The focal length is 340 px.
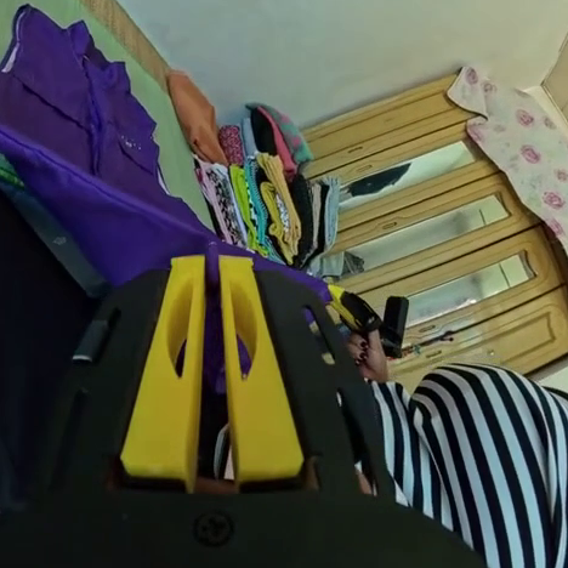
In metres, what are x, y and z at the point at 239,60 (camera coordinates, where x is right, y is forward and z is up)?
(-0.193, 1.615, 1.214)

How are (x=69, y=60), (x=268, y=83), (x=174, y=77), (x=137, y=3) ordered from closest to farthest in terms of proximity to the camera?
(x=69, y=60) < (x=137, y=3) < (x=174, y=77) < (x=268, y=83)

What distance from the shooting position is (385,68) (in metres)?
2.014

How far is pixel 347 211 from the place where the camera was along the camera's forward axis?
227.9 cm

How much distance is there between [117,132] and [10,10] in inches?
16.86

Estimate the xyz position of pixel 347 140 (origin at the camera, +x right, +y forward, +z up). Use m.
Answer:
(0.478, 2.294, 0.997)

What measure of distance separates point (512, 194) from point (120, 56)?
7.810 feet

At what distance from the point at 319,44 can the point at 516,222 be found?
1.656 metres

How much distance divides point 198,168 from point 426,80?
1.971 m

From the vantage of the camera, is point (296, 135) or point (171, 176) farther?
point (296, 135)

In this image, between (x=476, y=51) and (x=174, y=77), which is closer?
(x=174, y=77)

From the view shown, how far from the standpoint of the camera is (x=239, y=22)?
1.383 meters

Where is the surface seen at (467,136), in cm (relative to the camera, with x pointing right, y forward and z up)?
(131.1, 209.6, 97.7)

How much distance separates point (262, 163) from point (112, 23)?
843 millimetres

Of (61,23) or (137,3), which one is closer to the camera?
(61,23)

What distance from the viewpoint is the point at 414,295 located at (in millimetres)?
2137

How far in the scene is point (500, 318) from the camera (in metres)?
1.960

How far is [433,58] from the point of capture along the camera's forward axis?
6.594ft

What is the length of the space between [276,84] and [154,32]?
840mm

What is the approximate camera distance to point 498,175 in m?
2.052

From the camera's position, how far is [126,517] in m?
0.046

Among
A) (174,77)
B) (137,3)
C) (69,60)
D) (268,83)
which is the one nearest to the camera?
(69,60)

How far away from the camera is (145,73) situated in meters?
1.144
